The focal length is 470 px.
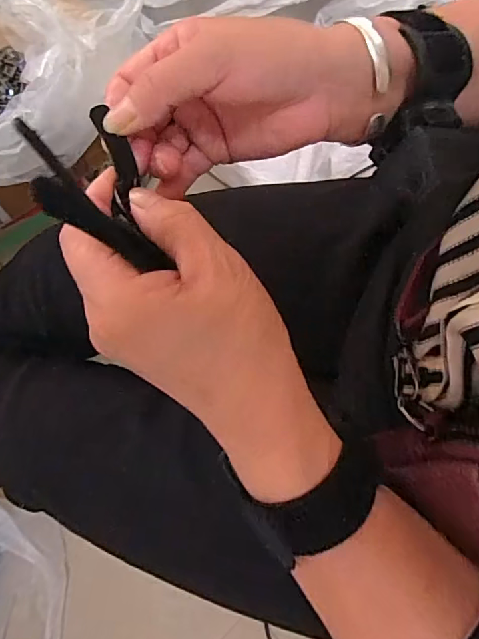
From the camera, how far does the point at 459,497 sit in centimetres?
23.1

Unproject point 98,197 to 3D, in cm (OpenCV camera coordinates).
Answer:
(-6.5, -5.7, 20.3)

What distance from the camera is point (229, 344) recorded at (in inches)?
7.34

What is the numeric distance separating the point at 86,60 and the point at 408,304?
0.35 m

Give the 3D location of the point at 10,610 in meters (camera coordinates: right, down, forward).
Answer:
(-0.291, 0.349, 0.649)

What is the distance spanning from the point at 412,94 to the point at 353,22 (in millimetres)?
46

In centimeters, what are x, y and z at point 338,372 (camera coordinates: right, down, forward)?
(6.0, 2.8, 32.1)

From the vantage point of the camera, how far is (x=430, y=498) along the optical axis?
240 mm

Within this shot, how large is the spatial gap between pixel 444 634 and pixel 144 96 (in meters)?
0.23

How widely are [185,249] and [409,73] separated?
0.14 m

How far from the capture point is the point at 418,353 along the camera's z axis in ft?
0.86

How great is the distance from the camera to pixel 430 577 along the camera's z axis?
0.20 m

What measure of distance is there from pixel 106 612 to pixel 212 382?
0.60m

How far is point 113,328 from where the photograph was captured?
6.94 inches

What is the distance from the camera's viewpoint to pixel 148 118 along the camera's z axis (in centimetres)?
19.8

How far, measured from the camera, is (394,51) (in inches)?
8.48

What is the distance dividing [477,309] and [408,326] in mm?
83

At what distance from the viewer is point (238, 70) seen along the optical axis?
189 mm
